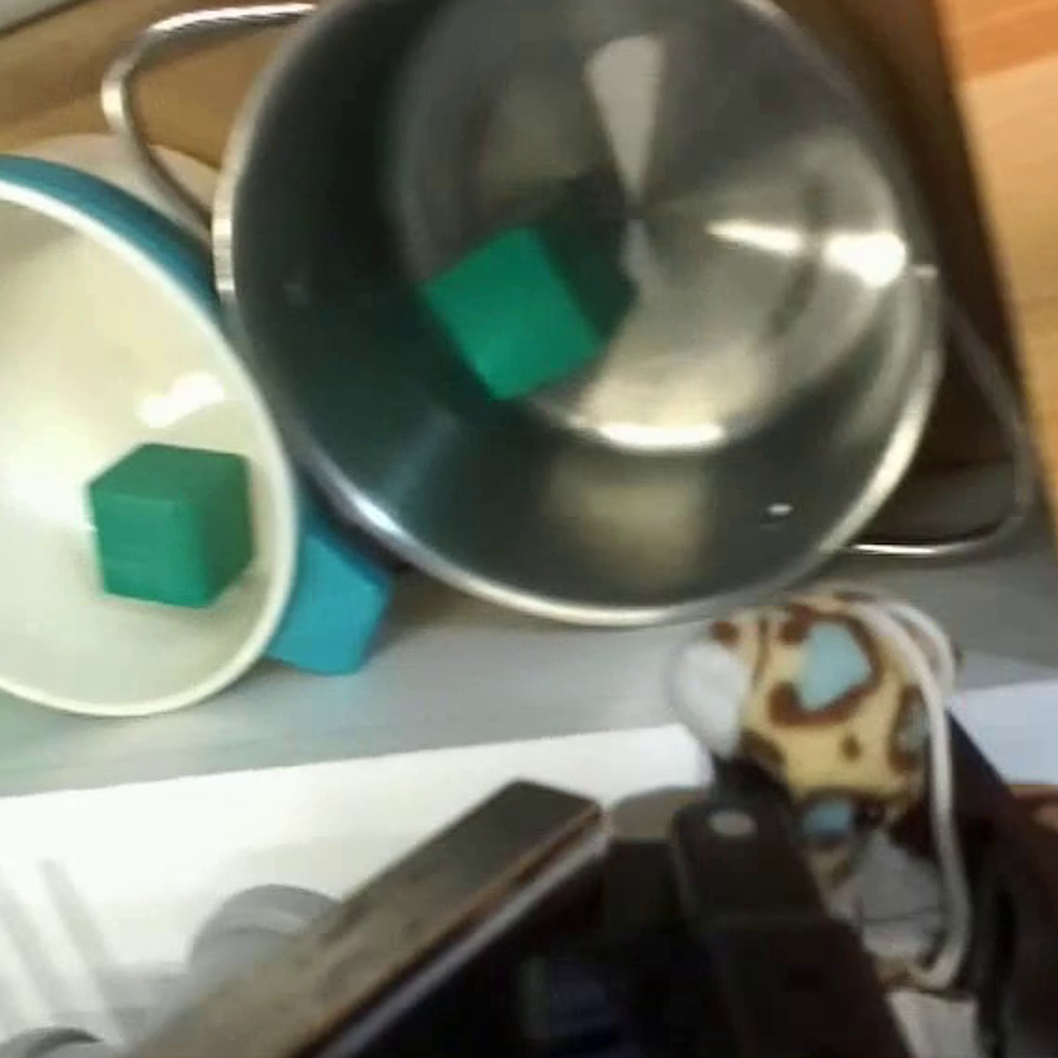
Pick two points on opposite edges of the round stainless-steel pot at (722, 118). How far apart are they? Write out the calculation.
Real size ≈ 12.9 cm
Opposite edges: (222, 288), (939, 288)
Size in the image = 939 - 222 = 717 px
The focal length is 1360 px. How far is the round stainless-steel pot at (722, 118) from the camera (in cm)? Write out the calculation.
Depth = focal length × real size / size in the image = 1360 × 12.9 / 717 = 24.5 cm
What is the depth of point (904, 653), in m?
0.148
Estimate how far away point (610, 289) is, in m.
0.278
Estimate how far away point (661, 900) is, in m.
0.127
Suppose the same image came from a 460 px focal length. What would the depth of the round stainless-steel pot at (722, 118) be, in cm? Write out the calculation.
Depth = focal length × real size / size in the image = 460 × 12.9 / 717 = 8.3 cm
